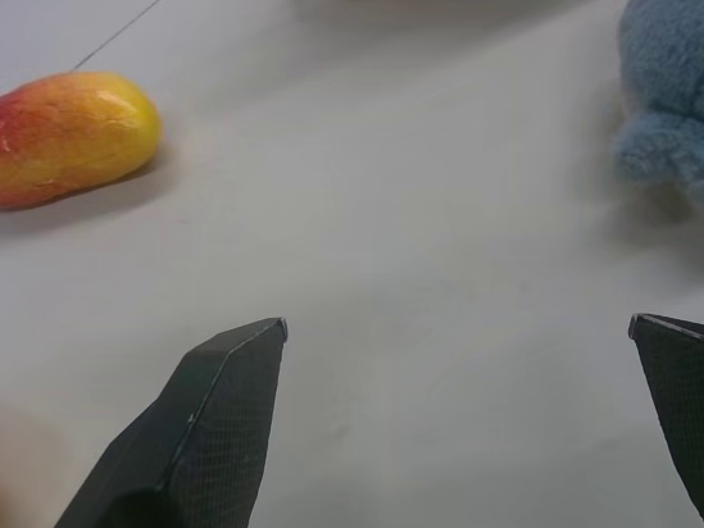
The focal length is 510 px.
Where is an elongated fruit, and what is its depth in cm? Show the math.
Location: (69, 133)
Edges: (49, 76), (84, 189)
Span in pixels = √((84 − 49)² + (189 − 76)²) = 118 px
True span ≈ 4.7 cm
Depth = focal length × true span ÷ span in pixels = 510 × 4.7 ÷ 118 = 20.3 cm
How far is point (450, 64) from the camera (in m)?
0.211
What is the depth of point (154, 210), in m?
0.199
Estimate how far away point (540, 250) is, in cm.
15.1
